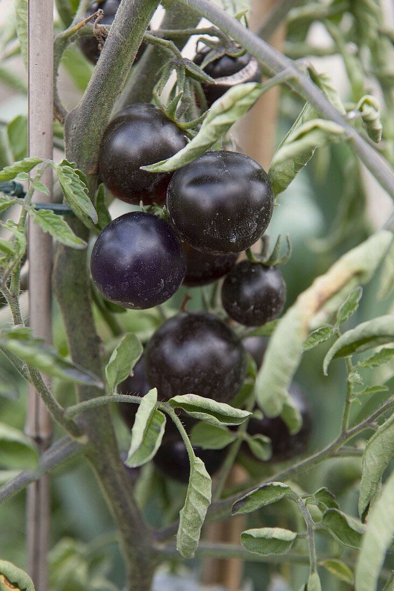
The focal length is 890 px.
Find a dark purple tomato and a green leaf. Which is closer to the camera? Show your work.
Dark purple tomato: pixel (220, 202), depth ≈ 36.6 cm
Green leaf: pixel (213, 125), depth ≈ 33.1 cm
Comparison: 33.1 < 36.6
Closer: green leaf
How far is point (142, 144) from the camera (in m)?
0.39
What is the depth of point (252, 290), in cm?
43.4
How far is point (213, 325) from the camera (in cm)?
45.6
